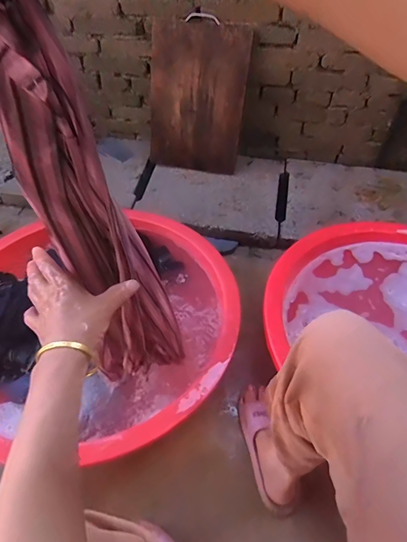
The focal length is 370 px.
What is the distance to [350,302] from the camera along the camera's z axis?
93.2cm

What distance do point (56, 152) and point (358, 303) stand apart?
2.721ft

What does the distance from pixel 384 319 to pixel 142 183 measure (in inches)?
36.12

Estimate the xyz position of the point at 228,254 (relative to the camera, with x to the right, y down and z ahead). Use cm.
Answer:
(8.3, -5.7, 124.5)

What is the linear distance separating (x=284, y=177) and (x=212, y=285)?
2.154 ft

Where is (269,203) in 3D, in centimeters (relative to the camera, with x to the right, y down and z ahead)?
(23.3, -23.8, 130.7)

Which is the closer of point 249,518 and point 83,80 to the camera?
point 249,518

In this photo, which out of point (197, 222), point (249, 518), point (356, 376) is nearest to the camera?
point (356, 376)

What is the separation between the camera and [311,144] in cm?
147.6

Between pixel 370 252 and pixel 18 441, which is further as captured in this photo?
pixel 370 252

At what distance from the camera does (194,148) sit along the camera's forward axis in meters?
1.400

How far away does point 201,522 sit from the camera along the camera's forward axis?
71.0 cm

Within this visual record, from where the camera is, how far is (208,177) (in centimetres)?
137.5

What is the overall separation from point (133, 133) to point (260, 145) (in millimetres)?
529

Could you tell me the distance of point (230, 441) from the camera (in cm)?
79.6

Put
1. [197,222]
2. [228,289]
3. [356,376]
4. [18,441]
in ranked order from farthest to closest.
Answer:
1. [197,222]
2. [228,289]
3. [356,376]
4. [18,441]

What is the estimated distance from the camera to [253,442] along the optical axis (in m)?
0.766

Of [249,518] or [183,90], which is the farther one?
[183,90]

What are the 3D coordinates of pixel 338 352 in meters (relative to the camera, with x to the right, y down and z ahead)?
(0.150, 0.091, 0.413)

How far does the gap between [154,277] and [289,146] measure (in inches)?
46.14

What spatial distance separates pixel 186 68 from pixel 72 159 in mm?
1101

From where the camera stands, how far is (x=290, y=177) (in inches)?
54.90

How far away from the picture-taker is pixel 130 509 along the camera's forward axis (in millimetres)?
714
